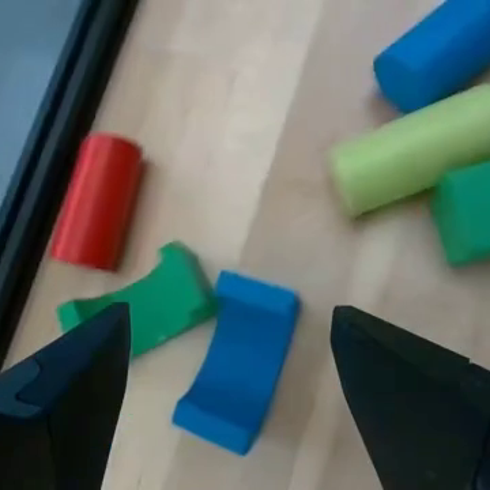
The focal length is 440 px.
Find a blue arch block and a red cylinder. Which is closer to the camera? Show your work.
Blue arch block: at (237, 360), depth ≈ 17.1 cm
Red cylinder: at (94, 202), depth ≈ 19.5 cm
Compare the depths: 17.1 < 19.5
Answer: blue arch block
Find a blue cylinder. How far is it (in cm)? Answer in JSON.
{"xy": [449, 49], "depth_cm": 15.8}
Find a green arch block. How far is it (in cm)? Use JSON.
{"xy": [144, 305], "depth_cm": 18.8}
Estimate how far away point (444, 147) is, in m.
0.158
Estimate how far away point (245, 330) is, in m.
0.170
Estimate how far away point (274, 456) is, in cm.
17.3
